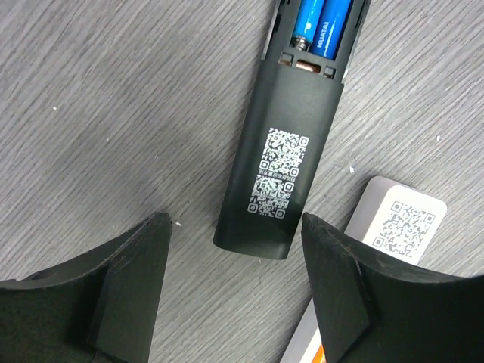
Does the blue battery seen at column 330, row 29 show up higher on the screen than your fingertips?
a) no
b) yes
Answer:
b
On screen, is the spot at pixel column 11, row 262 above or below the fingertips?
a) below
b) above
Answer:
a
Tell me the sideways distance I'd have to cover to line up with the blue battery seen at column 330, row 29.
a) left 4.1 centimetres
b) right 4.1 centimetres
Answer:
b
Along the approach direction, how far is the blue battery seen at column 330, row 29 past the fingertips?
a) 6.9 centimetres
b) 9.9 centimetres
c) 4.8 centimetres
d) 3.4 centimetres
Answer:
c
